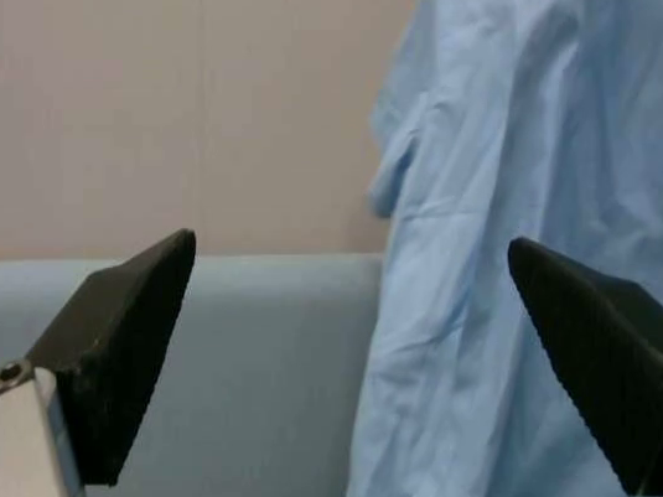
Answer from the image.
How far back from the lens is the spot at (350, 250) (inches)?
31in
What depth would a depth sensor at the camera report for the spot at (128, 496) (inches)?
23in
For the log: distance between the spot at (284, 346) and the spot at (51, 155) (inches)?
17in
